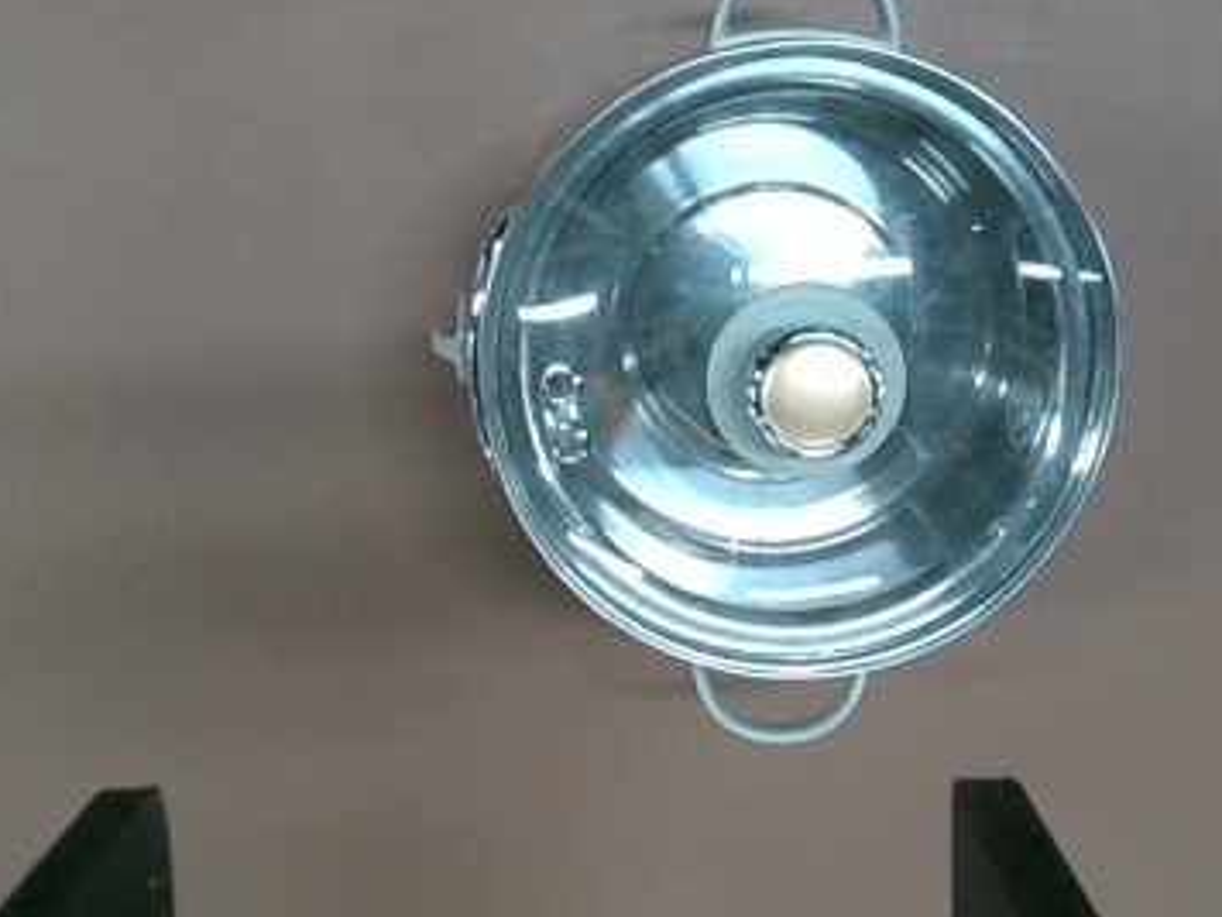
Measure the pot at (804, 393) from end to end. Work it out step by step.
Physical span ≈ 24.1 cm
Endpoints: (569, 584), (1028, 135)
Span in the image = √((1028 − 569)² + (584 − 135)²) = 642 px
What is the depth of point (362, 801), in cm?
65.1
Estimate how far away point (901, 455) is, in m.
0.57
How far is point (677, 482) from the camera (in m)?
0.56
